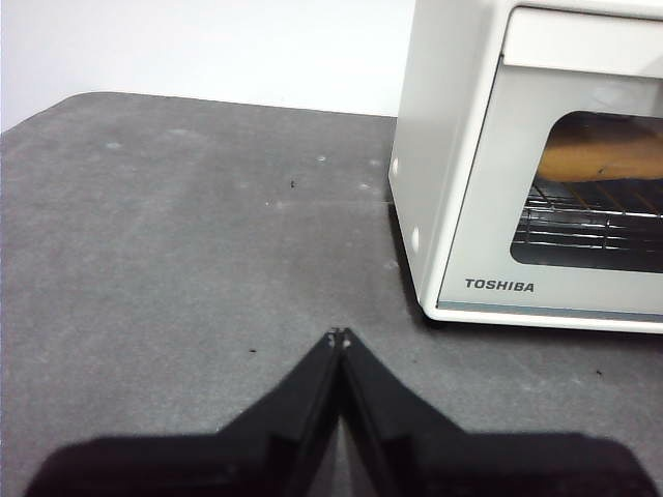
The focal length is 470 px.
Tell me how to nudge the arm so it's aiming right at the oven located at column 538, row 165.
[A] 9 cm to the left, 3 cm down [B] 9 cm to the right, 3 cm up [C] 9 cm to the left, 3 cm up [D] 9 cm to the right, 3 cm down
[B]
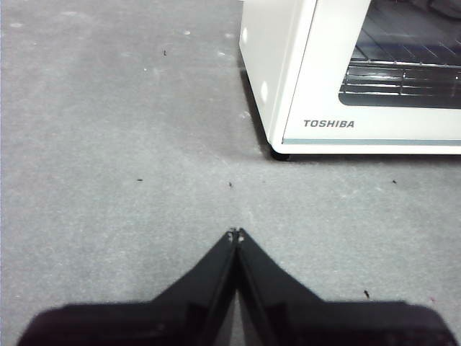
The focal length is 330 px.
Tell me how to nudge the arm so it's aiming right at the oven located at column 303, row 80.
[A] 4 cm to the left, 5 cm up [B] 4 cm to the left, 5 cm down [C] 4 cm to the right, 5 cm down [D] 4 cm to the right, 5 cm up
[D]
